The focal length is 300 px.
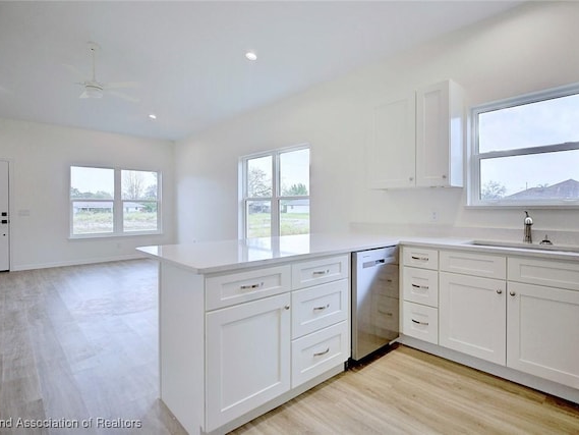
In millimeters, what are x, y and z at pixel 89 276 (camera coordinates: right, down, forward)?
(-3442, 1014, 5108)

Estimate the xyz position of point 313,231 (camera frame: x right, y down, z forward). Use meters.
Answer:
(0.33, 0.20, 4.17)

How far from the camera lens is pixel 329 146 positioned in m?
3.93

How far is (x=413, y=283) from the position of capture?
2.49 meters

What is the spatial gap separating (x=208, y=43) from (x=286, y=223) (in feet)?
8.71

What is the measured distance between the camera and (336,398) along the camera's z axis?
189cm

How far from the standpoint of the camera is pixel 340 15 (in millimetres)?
2624

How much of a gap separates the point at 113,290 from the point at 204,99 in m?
3.10

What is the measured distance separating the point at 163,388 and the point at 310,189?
296cm

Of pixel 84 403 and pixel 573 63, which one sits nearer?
pixel 84 403

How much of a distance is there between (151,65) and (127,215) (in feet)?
14.1

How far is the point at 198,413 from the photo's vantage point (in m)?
1.47

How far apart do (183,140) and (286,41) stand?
15.6 feet

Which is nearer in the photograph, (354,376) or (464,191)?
(354,376)

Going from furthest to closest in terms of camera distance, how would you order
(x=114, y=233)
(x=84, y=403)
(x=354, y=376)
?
(x=114, y=233), (x=354, y=376), (x=84, y=403)

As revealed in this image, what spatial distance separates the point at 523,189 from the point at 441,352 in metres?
1.51

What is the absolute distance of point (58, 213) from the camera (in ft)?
19.3

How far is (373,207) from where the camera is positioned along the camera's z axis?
346cm

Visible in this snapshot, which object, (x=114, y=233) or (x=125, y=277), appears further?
(x=114, y=233)

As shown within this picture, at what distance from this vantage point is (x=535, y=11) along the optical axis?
2.45 metres

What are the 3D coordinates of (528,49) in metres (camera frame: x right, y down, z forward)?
(1.92, -1.35, 2.49)

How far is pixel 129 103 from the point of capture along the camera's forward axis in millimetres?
4691

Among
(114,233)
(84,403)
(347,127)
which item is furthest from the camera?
(114,233)
